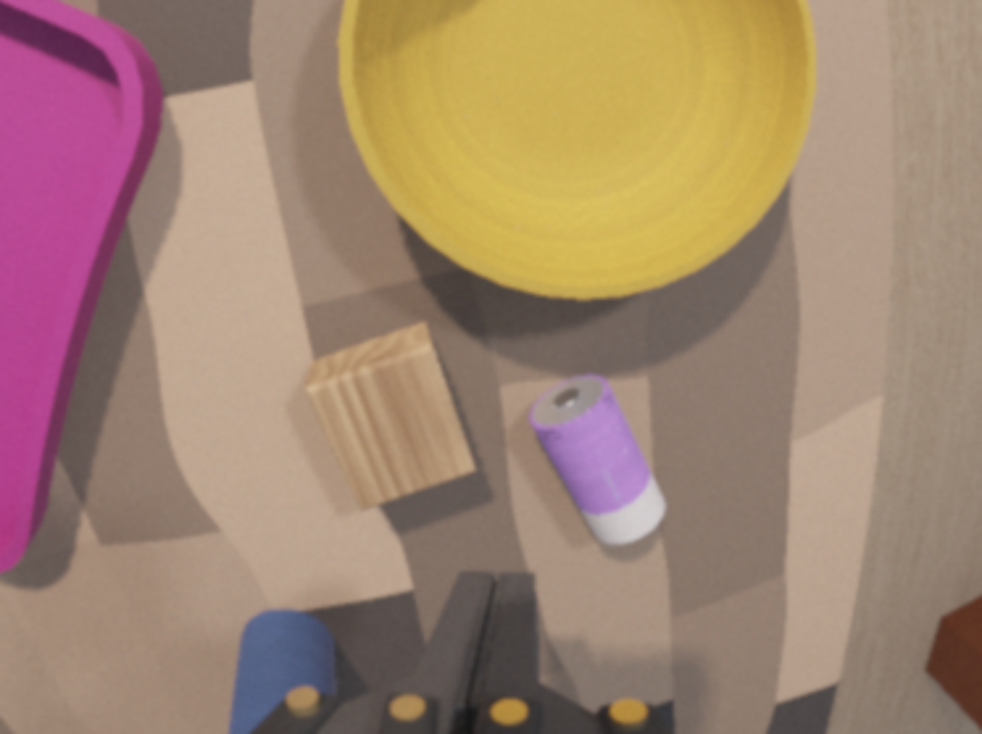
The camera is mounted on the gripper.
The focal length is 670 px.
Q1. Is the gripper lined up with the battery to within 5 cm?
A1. yep

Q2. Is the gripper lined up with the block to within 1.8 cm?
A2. nope

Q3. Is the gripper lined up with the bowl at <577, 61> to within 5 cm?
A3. nope

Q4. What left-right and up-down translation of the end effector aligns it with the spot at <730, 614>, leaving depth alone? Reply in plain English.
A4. Shift 7.9 cm right and 9.8 cm down.

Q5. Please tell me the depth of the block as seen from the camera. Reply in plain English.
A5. 17.4 cm from the camera.

